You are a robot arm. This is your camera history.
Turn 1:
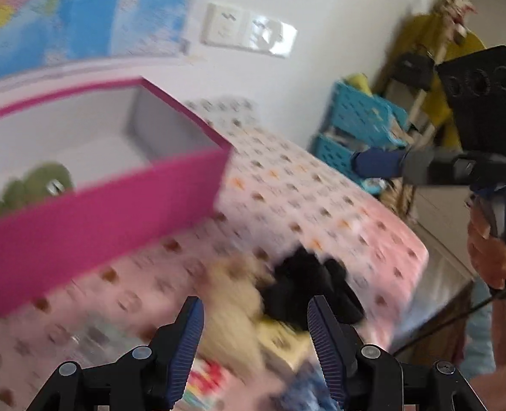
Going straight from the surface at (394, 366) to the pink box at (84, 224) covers 9 inches.
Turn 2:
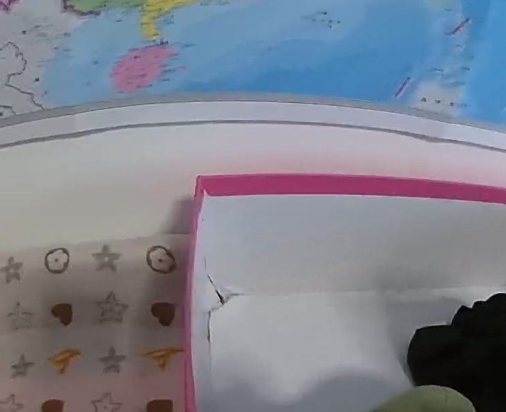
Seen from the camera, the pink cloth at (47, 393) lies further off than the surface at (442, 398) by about 3 inches.
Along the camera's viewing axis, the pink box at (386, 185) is 10 inches out.
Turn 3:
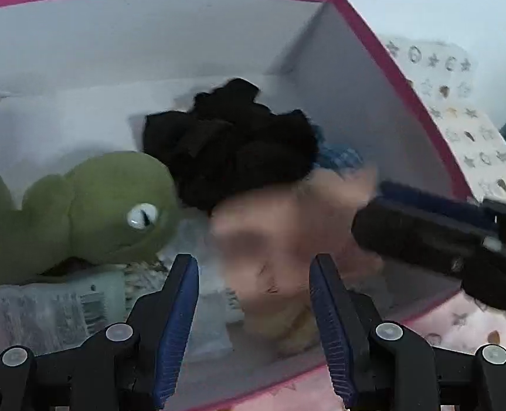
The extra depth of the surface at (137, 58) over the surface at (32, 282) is 4 inches.
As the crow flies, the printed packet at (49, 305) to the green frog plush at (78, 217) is 2 inches.
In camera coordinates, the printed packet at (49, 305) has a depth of 6 inches.
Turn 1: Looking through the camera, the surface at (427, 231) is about 68 inches away.
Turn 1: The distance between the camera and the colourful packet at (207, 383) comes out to 6 inches.
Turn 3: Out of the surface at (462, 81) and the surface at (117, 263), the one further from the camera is the surface at (462, 81).
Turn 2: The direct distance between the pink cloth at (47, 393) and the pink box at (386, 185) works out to 10 inches.
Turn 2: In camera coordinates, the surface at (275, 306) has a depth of 11 inches.
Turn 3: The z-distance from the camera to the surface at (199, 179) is 8 inches.
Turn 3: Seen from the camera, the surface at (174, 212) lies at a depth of 7 inches.
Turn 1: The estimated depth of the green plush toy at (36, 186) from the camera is 8 inches.
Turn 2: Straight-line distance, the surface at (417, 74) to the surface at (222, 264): 7 inches.
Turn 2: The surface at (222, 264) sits 11 inches from the camera.
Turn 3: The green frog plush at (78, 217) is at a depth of 6 inches.
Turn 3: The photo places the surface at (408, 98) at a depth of 8 inches.
